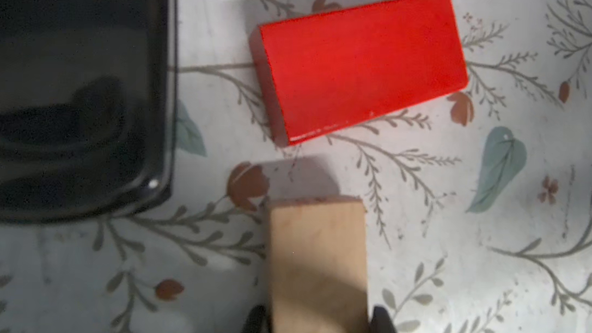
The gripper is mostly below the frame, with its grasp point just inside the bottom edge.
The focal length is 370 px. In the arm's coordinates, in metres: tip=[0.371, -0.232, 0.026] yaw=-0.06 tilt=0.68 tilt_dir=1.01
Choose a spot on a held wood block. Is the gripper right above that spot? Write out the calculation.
Held wood block: at (316, 275)
Where the gripper would land: (318, 327)
Offset right in the picture: about -0.005 m
Offset up in the picture: about 0.016 m
Picture right, in the arm's axes = (cos(yaw), sin(yaw)) = (cos(-0.06), sin(-0.06)) = (0.998, -0.060)
Picture up, in the arm's axes = (-sin(yaw), cos(yaw)) = (0.060, 0.998)
Move = offset right * picture right + offset up * picture up = -0.005 * (0.998, -0.060) + 0.016 * (0.060, 0.998) = (-0.004, 0.016) m
Target = tip + move = (0.371, -0.232) + (-0.004, 0.016) = (0.367, -0.216) m
Length of the move = sqrt((-0.004)^2 + 0.016^2) = 0.016 m
Lined up (within 0.02 m)? 0.016 < 0.02, so yes
